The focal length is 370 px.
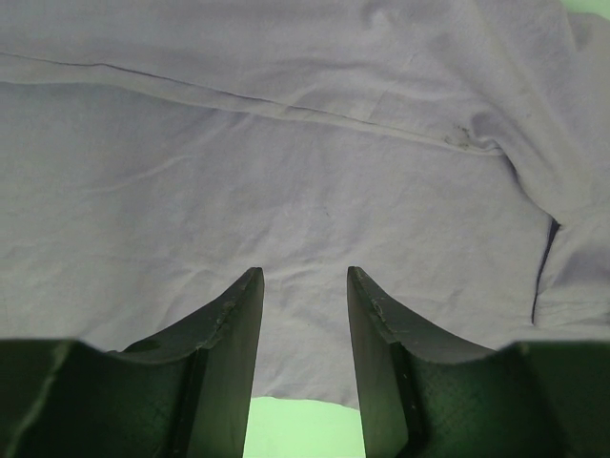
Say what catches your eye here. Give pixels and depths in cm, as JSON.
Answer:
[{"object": "cloth", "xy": [286, 143], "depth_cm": 23.2}]

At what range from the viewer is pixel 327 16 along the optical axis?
20.8 cm

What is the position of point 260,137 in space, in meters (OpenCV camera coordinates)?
(-0.029, -0.058, 0.229)

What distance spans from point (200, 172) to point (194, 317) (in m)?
0.153

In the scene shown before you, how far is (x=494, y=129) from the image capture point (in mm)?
240

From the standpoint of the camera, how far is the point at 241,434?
107 millimetres

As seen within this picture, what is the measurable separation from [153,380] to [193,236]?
0.205 metres

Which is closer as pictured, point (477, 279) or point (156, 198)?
point (156, 198)

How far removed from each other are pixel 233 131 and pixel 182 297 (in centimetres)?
11.9

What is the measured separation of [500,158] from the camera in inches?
9.87

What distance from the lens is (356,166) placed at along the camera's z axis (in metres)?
0.242

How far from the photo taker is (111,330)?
0.854 ft

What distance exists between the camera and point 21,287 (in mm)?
243

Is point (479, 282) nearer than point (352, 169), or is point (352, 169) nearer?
point (352, 169)

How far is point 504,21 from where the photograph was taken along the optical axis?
218 millimetres

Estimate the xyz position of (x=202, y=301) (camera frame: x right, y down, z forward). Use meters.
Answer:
(-0.074, 0.049, 0.261)

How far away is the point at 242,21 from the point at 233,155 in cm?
7.4
